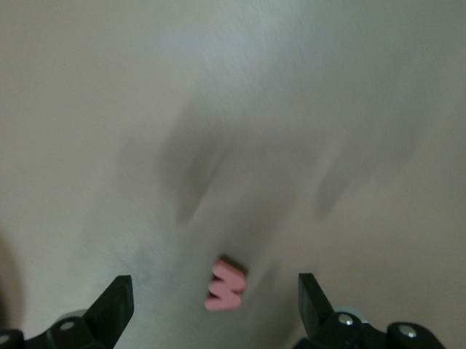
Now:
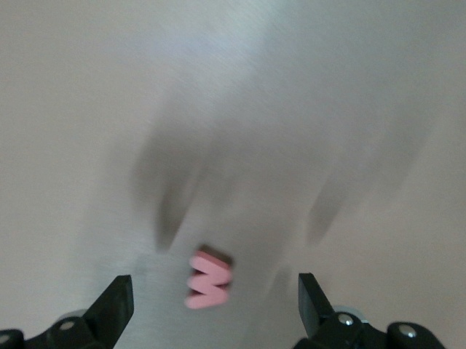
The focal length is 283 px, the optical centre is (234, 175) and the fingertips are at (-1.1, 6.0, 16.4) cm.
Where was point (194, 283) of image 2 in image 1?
[213, 288]
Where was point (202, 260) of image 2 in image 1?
[221, 269]
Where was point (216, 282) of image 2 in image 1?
[233, 288]
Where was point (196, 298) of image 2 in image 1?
[214, 301]
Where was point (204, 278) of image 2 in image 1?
[222, 284]
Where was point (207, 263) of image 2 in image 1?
[226, 272]
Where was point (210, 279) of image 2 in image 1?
[227, 286]
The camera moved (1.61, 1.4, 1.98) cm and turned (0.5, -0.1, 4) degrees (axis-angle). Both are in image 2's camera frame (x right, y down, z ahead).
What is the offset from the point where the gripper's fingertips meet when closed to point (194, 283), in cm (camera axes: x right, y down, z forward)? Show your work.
Same point in image 1: (213, 288)
Lens distortion: small
Corrected for the turn = (213, 288) rotated by (-0.5, 0.1, -4) degrees = (221, 292)
Parallax in x = 221 − 194 = 27 px
Pixels from centre = 221 − 234 = -13 px
Depth = (focal length × move right − pixels from centre × move ahead) / parallax = (283 × 1.61 − (-13) × 1.98) / 27 = (455.63 − (-25.74)) / 27 = 481.37 / 27 = 17.8 cm
Right of the camera = (x − centre x) × depth / focal length = (194 − 234) × 17.8 / 283 = -2.5 cm
Down from the camera = (y − centre y) × depth / focal length = (283 − 175) × 17.8 / 283 = 6.8 cm
From the fingertips = (right, down, depth) − fingertips = (-2.5, 6.8, 17.8) − (-1.1, 6.0, 16.4) = (-1.4, 0.8, 1.4) cm
Would the fingertips close on that exact spot? maybe
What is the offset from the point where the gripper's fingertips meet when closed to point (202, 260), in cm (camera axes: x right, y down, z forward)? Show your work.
Same point in image 1: (221, 269)
Lens distortion: small
Corrected for the turn = (221, 269) rotated by (-0.5, 0.1, -4) degrees = (228, 272)
Parallax in x = 228 − 202 = 26 px
Pixels from centre = 228 − 234 = -6 px
Depth = (focal length × move right − pixels from centre × move ahead) / parallax = (283 × 1.61 − (-6) × 1.98) / 26 = (455.63 − (-11.88)) / 26 = 467.51 / 26 = 18.0 cm
Right of the camera = (x − centre x) × depth / focal length = (202 − 234) × 18.0 / 283 = -2.0 cm
Down from the camera = (y − centre y) × depth / focal length = (260 − 175) × 18.0 / 283 = 5.4 cm
From the fingertips = (right, down, depth) − fingertips = (-2.0, 5.4, 18.0) − (-1.1, 6.0, 16.4) = (-0.9, -0.6, 1.6) cm
Would the fingertips close on that exact spot? no
